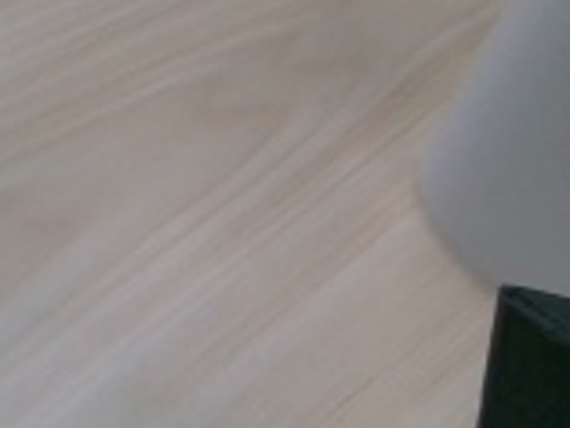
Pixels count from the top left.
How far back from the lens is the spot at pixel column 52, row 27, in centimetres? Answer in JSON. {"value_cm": 24.1}
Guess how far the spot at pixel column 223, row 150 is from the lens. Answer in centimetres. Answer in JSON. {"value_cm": 22.9}
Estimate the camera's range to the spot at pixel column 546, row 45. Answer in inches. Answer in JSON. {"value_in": 7.6}
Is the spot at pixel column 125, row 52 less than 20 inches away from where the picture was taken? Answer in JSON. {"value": true}
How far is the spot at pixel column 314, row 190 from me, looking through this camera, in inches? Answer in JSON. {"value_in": 9.0}
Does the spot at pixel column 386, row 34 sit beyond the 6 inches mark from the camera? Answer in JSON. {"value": true}
